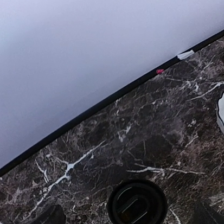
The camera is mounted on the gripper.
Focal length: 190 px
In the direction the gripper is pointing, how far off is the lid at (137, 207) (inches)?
4.2
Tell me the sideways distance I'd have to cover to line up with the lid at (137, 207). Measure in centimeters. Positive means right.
+1.5
